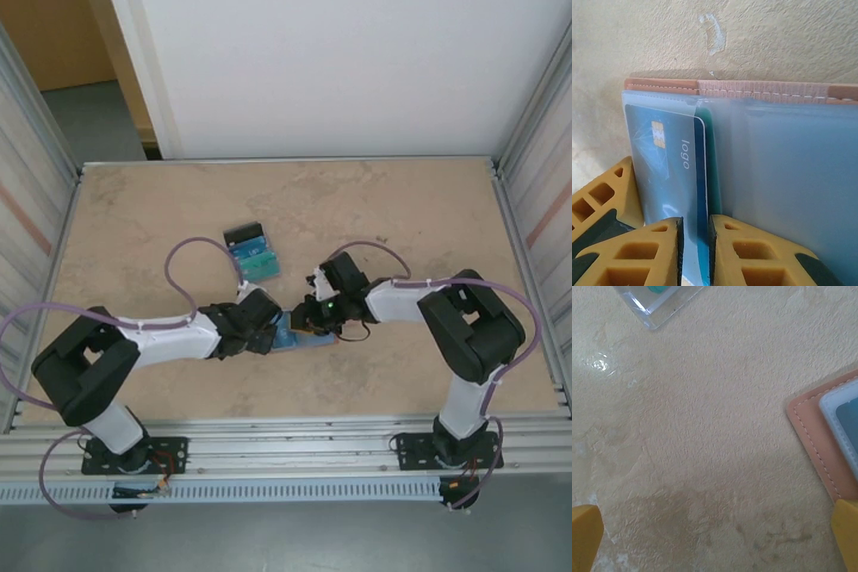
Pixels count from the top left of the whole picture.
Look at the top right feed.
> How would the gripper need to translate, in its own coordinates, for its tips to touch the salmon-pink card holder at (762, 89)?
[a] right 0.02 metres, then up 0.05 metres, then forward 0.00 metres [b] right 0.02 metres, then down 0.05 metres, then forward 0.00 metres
a
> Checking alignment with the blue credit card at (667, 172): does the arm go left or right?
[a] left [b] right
a
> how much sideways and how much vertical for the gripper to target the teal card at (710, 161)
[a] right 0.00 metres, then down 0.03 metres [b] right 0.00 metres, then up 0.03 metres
b
